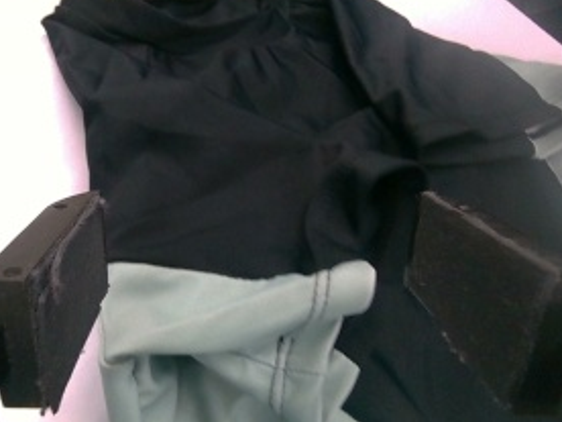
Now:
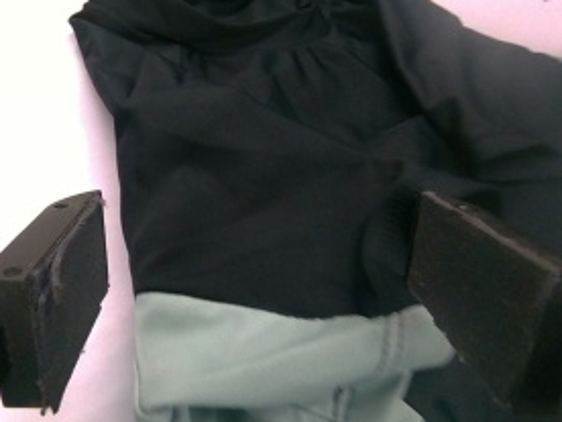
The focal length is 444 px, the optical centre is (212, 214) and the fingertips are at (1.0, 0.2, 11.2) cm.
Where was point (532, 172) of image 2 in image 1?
[466, 155]
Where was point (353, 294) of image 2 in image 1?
[294, 257]
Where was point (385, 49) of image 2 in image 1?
[339, 48]
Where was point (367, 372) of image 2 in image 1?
[300, 318]
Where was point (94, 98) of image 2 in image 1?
[65, 92]
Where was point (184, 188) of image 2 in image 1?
[147, 171]
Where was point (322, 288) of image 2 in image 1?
[268, 253]
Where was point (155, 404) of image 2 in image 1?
[117, 353]
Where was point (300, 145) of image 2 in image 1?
[253, 132]
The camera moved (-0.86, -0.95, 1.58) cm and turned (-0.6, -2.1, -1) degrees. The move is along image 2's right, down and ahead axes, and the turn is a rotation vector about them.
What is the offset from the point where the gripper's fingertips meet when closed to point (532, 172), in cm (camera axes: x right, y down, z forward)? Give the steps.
Same point in image 1: (466, 155)
Lens distortion: small
Corrected for the turn = (466, 155) rotated by (0.6, 2.1, 1) degrees = (490, 154)
Parallax in x = 490 - 532 = -42 px
Pixels from centre = 490 - 212 = 278 px
Depth = (focal length × move right - pixels from centre × move ahead) / parallax = (444 × (-0.86) - 278 × 1.58) / (-42) = (-381.84 - 439.24) / (-42) = -821.08 / (-42) = 19.5 cm
Right of the camera ≈ 14.3 cm
Down from the camera ≈ -1.9 cm
Offset = (right, down, depth) - fingertips = (14.3, -1.9, 19.5) - (1.0, 0.2, 11.2) = (13.3, -2.1, 8.3) cm
Would the fingertips close on that exact spot? no
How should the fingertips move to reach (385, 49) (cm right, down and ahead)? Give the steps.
Same point in image 1: (339, 48)
Lens distortion: small
Corrected for the turn = (339, 48) rotated by (0.6, 2.1, 1) degrees = (360, 43)
Parallax in x = 360 - 385 = -25 px
Pixels from centre = 360 - 212 = 148 px
Depth = (focal length × move right - pixels from centre × move ahead) / parallax = (444 × (-0.86) - 148 × 1.58) / (-25) = (-381.84 - 233.84) / (-25) = -615.68 / (-25) = 24.6 cm
Right of the camera = (x - centre x) × depth / focal length = (385 - 212) × 24.6 / 444 = 9.6 cm
Down from the camera = (y - centre y) × depth / focal length = (49 - 214) × 24.6 / 444 = -9.1 cm
Offset = (right, down, depth) - fingertips = (9.6, -9.1, 24.6) - (1.0, 0.2, 11.2) = (8.6, -9.3, 13.4) cm
Would the fingertips close on that exact spot? no
